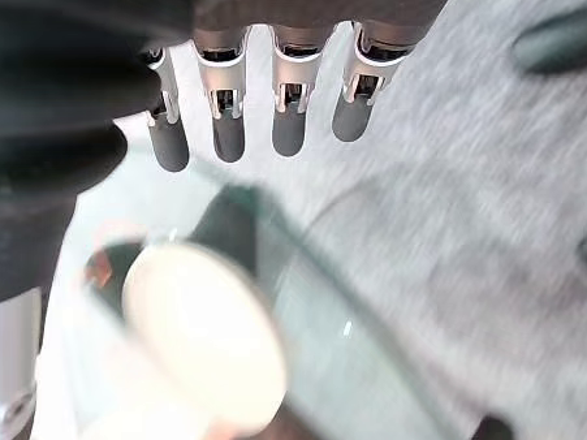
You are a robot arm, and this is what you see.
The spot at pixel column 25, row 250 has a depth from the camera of 5.8cm.
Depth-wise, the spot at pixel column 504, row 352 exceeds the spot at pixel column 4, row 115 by 65.8cm.
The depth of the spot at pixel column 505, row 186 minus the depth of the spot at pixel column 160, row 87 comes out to 54.6cm.
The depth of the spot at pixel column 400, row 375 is 82.0cm.
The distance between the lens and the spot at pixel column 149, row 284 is 40.3cm.
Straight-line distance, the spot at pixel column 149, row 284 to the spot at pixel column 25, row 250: 36.5cm.
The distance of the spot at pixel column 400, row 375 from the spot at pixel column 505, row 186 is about 41.4cm.
